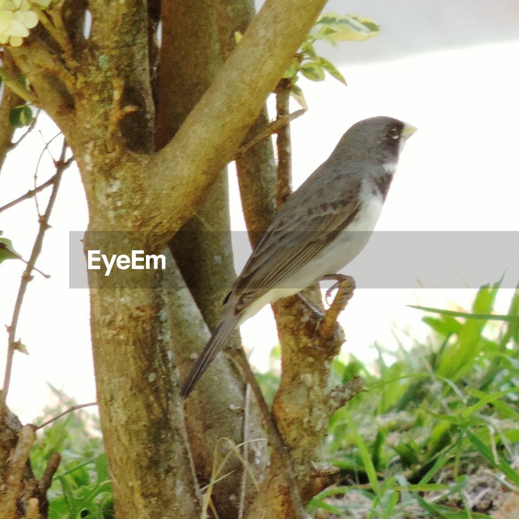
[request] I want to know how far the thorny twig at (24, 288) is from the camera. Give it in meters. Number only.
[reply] 0.324
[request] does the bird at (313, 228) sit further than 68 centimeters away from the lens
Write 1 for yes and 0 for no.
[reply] 0
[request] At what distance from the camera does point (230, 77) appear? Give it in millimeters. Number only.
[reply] 296
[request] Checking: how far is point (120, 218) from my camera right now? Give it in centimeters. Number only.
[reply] 30.9
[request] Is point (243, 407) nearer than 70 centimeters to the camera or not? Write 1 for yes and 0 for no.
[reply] 1
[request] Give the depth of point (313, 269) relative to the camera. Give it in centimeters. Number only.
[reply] 37.0
